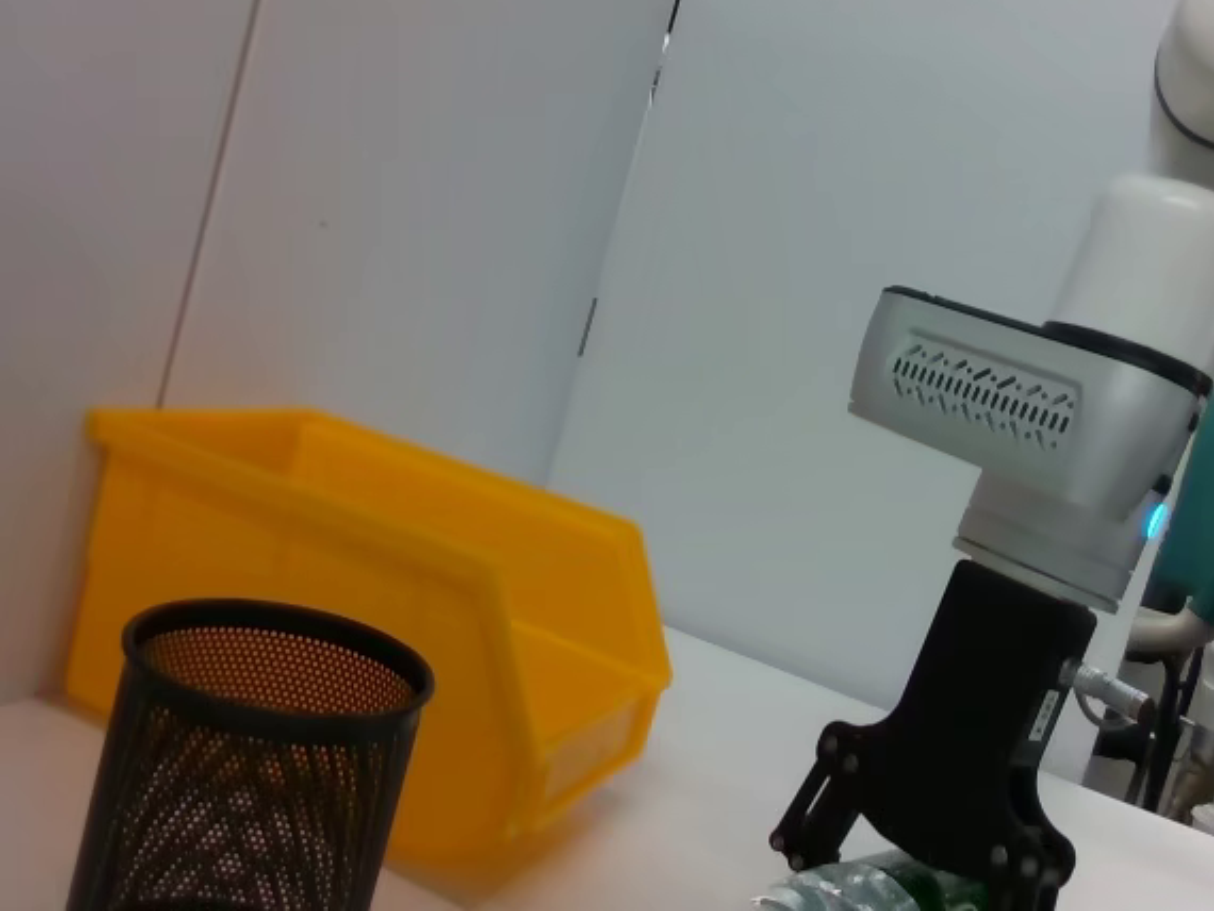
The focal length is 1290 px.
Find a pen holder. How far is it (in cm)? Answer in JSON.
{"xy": [245, 786], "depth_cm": 32.5}
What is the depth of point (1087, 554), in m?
0.422
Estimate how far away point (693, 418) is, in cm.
90.2
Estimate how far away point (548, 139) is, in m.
0.784
